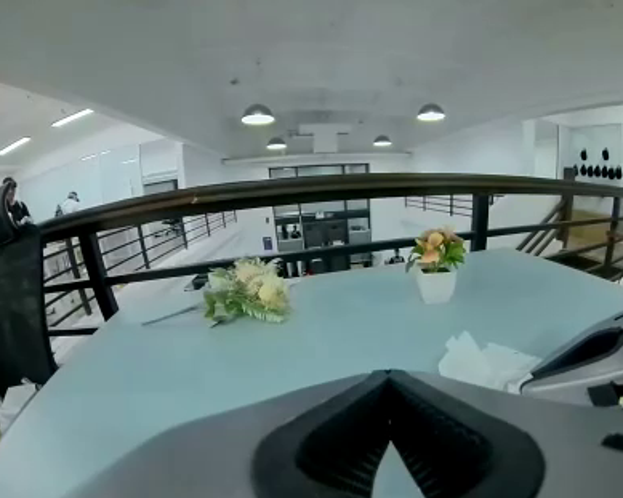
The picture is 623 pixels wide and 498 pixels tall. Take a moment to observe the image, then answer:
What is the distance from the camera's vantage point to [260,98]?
15.272 ft

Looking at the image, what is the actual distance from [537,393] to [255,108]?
4.170m

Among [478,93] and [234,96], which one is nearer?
[478,93]

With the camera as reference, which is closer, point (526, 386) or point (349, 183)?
point (526, 386)

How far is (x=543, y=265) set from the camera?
47.9cm

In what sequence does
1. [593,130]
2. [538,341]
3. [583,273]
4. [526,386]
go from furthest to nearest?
[593,130] > [583,273] > [538,341] > [526,386]

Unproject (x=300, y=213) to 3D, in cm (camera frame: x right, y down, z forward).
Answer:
(-34.3, -102.9, 719.9)

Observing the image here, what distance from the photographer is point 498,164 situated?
3.456 m

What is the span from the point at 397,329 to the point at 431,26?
416.8cm

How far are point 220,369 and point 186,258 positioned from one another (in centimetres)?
386.6

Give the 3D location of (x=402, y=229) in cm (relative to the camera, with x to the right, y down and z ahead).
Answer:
(263.2, -57.1, 666.4)

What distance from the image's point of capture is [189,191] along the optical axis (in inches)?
27.05

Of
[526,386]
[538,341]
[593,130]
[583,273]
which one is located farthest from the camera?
[593,130]

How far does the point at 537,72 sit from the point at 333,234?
6473 mm

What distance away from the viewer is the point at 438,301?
0.401 m

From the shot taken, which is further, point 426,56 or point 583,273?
point 426,56

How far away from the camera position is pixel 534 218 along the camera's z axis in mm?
2334

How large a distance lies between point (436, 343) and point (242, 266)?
384 millimetres

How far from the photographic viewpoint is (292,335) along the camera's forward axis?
1.270ft

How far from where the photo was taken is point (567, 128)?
2.720 metres

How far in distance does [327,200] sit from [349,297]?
33.1cm

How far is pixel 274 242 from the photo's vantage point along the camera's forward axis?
738.5cm

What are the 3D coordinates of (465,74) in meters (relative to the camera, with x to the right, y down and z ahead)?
(2.554, -3.246, 3.172)
